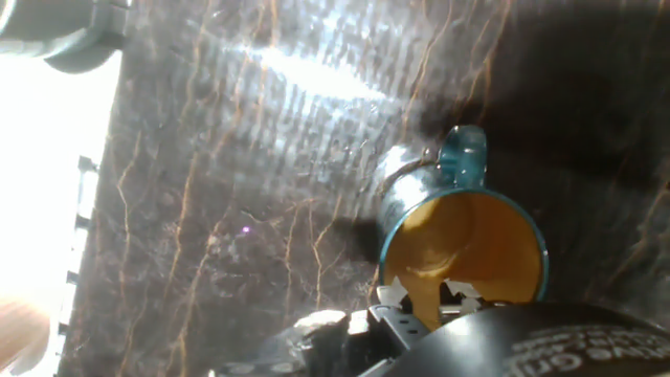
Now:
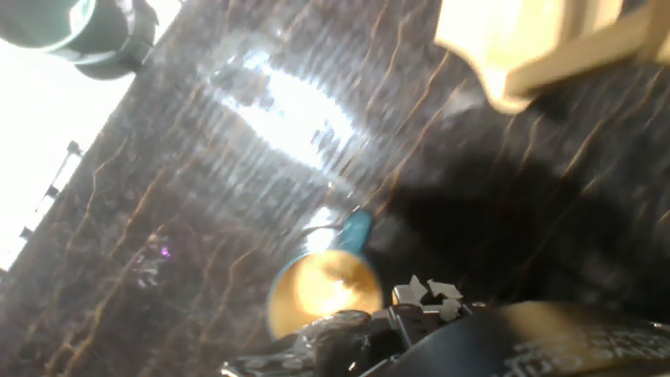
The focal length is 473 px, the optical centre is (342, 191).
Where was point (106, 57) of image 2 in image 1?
[77, 39]
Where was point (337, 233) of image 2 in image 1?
[434, 169]
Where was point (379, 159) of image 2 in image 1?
[459, 55]
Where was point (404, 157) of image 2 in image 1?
[493, 40]
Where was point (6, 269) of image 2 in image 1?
[67, 323]
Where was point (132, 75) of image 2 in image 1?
[118, 54]
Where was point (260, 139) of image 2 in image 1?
[295, 84]
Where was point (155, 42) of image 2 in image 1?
[129, 2]
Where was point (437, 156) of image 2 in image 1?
[536, 25]
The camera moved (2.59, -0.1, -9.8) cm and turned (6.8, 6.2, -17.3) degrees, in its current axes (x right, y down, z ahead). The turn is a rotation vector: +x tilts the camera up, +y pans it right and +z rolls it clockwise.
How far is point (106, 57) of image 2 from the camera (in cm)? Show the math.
In image 1: (77, 39)
Lens distortion: small
Without the rotation = (77, 39) rotated by (-6.8, -6.2, 17.3) degrees = (71, 11)
Disparity in y = 11 − 57 = -46 px
Pixels from centre = 11 − 191 = -180 px
Depth = (focal length × move down − pixels from centre × move ahead) ÷ disparity = (473 × (-0.1) − (-180) × (-9.8)) ÷ (-46) = (-47.3 − 1764) ÷ (-46) = -1811.3 ÷ (-46) = 39.4 cm
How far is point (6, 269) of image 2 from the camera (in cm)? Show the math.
In image 1: (67, 323)
Lens distortion: small
Without the rotation = (67, 323) rotated by (-6.8, -6.2, 17.3) degrees = (-56, 290)
Disparity in x = -56 − 6 = -62 px
Pixels from centre = -56 − 342 = -398 px
Depth = (focal length × move right − pixels from centre × move ahead) ÷ disparity = (473 × 2.59 − (-398) × (-9.8)) ÷ (-62) = (1225.07 − 3900.4) ÷ (-62) = -2675.33 ÷ (-62) = 43.2 cm
